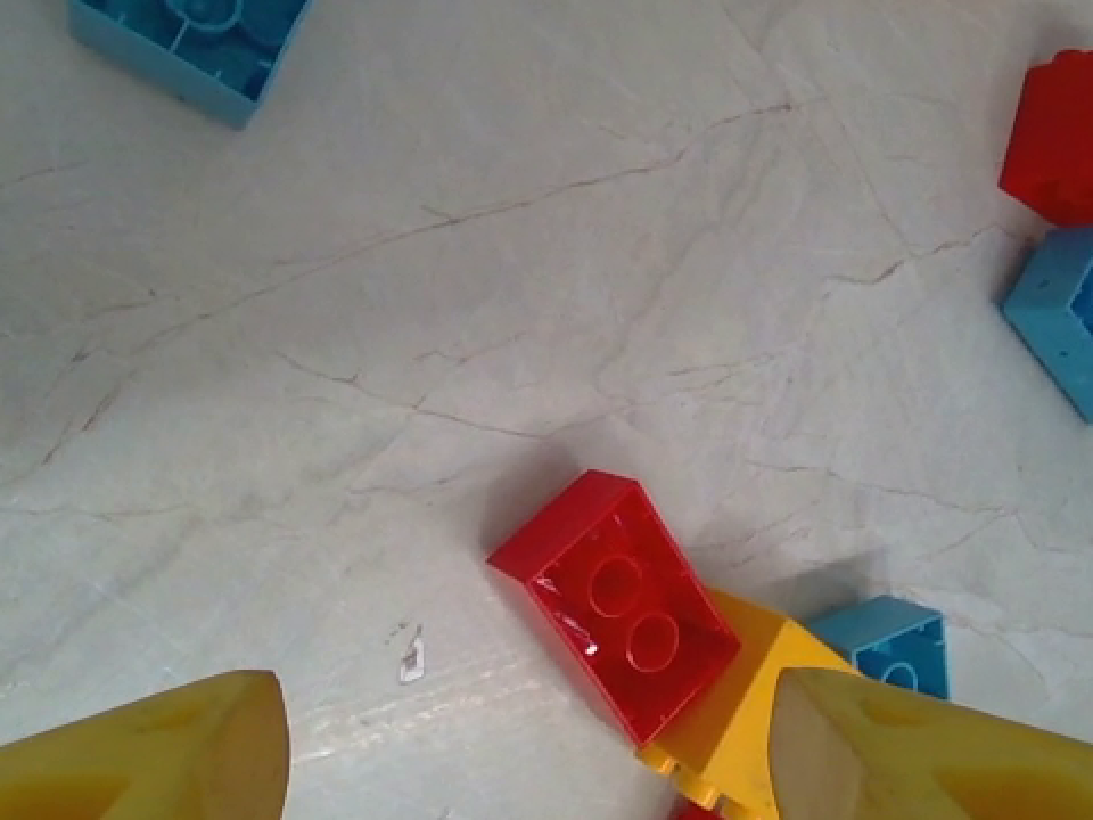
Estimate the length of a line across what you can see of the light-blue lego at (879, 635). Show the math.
True size: about 3.2 cm
Edge pixels: (823, 617), (947, 658)
Size in pixels = sqrt((947 - 823)^2 + (658 - 617)^2) = 131 px
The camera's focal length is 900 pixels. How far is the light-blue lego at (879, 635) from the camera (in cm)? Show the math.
Depth = focal length * true size / size in pixels = 900 * 3.2 / 131 = 22.0 cm
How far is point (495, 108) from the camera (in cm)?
19.0
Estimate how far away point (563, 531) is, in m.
0.181
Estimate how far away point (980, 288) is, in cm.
25.8
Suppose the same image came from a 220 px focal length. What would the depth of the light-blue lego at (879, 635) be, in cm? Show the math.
Depth = focal length * true size / size in pixels = 220 * 3.2 / 131 = 5.4 cm
